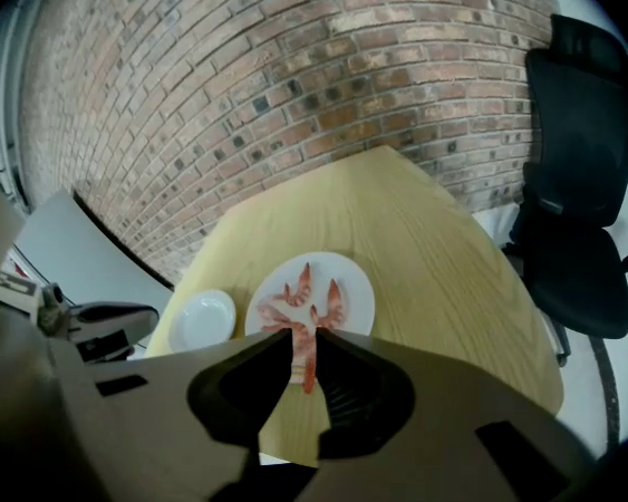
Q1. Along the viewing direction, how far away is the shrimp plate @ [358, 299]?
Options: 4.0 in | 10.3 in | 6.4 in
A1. 6.4 in

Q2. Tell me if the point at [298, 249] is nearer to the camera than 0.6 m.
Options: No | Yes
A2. Yes

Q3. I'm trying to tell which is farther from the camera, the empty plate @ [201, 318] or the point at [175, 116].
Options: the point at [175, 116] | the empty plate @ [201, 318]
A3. the point at [175, 116]

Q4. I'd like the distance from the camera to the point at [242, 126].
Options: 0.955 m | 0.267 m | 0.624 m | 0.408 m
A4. 0.408 m

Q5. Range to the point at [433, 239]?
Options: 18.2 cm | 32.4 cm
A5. 18.2 cm

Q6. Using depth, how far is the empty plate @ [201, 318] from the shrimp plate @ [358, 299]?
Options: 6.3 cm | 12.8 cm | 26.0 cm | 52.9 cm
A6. 26.0 cm

